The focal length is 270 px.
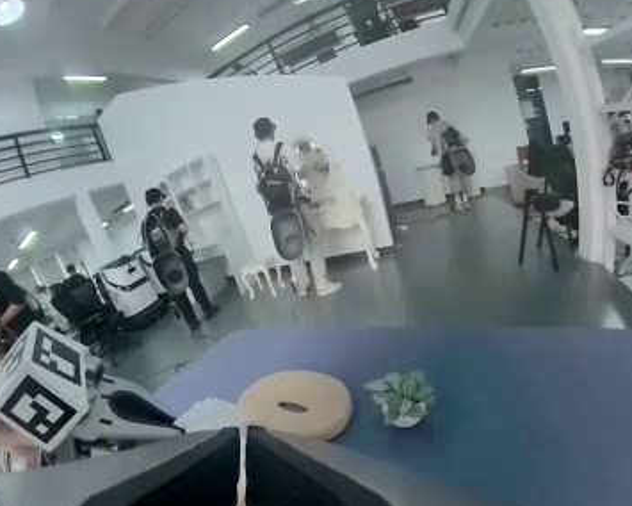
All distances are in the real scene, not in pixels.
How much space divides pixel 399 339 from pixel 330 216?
8.099 feet

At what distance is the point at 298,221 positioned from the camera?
100.96 inches

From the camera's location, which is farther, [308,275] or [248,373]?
[308,275]

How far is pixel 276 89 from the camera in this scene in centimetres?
304.5

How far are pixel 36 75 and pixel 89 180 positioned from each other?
8.123 ft

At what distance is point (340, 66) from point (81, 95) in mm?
5483

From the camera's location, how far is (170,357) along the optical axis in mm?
2247

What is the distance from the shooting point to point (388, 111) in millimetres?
4959

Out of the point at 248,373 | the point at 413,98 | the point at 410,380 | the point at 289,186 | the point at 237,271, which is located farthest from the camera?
the point at 413,98

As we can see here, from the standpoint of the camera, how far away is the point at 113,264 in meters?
3.110

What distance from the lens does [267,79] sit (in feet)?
9.862

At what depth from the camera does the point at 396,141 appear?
16.929ft

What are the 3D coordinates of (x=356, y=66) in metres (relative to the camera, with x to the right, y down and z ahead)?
(0.754, -2.924, 3.993)

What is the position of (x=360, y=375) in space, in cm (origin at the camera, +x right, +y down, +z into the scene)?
(9.8, 24.4, 52.2)

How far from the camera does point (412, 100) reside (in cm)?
478.8

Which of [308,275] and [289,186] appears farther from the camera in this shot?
[308,275]

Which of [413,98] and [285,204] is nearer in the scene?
[285,204]

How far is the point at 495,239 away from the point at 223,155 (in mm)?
3478

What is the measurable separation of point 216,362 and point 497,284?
229.7cm

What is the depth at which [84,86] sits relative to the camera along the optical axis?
415.8 centimetres

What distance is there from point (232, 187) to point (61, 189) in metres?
2.654

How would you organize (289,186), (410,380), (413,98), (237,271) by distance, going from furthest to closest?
(413,98), (237,271), (289,186), (410,380)

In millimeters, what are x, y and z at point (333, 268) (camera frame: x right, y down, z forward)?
(228, 189, 3445)
